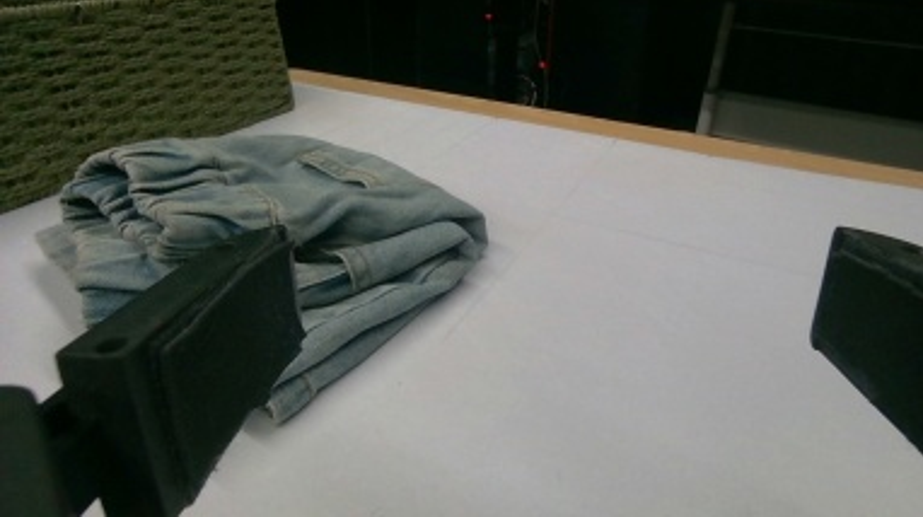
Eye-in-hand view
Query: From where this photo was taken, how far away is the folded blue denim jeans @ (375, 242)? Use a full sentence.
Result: The depth at the folded blue denim jeans @ (375, 242) is 26.0 centimeters.
